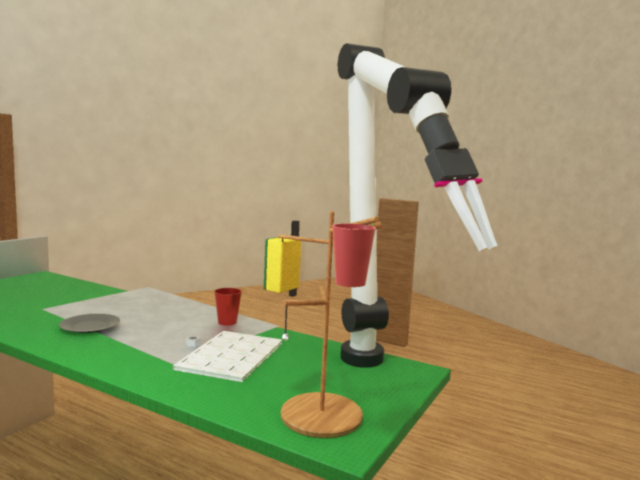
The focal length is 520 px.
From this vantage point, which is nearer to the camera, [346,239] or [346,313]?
[346,239]

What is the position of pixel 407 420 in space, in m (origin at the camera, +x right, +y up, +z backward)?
(0.168, -0.347, -0.998)

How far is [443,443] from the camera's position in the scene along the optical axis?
204.6 centimetres

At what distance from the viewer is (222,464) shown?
72.53 inches

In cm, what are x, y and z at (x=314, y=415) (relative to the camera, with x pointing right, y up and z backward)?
(-1.1, -32.8, -97.1)

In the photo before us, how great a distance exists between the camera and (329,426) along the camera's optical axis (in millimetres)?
934

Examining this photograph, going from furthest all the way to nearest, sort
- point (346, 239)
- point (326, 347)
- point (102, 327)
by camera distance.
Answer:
point (102, 327) > point (326, 347) > point (346, 239)

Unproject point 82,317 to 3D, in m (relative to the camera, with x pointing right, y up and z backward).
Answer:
(-0.668, -0.217, -1.462)

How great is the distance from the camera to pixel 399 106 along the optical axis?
94.1cm

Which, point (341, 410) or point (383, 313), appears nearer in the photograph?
point (341, 410)

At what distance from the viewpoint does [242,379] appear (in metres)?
1.13

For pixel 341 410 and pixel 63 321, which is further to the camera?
pixel 63 321

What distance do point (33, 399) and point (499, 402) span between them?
199.8 centimetres

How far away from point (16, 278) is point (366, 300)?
137.7 centimetres

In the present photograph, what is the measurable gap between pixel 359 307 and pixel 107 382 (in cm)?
57.5

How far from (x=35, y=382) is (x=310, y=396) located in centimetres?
148.9

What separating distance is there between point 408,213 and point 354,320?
1811 mm

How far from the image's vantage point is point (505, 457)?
197.2 centimetres

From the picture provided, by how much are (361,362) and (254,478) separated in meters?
0.82

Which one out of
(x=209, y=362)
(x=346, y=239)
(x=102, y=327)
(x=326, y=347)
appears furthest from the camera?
(x=102, y=327)

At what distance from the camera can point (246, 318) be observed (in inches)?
61.12

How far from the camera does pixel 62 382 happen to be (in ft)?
7.92

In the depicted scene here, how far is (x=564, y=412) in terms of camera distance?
235.3 cm
